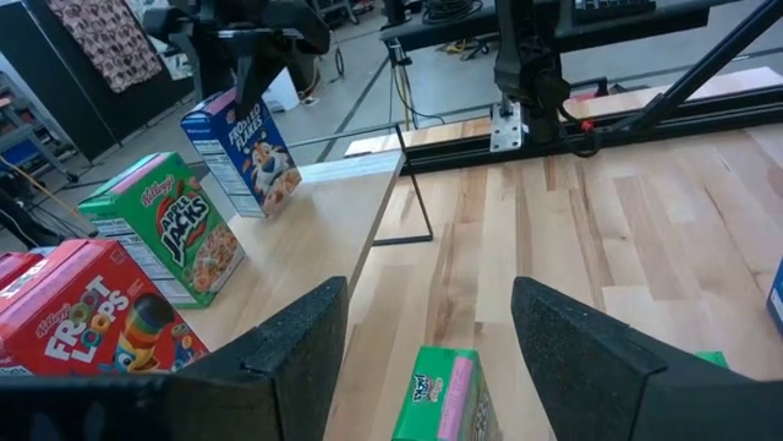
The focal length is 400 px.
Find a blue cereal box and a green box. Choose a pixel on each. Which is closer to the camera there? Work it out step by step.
Blue cereal box: pixel (240, 146), depth ≈ 39.3 cm
Green box: pixel (447, 414), depth ≈ 23.5 cm
Comparison: 23.5 < 39.3
Closer: green box
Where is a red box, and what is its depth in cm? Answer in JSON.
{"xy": [15, 261], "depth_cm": 23.7}
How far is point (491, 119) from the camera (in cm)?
77.3
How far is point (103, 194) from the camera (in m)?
0.289
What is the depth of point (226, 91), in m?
0.387
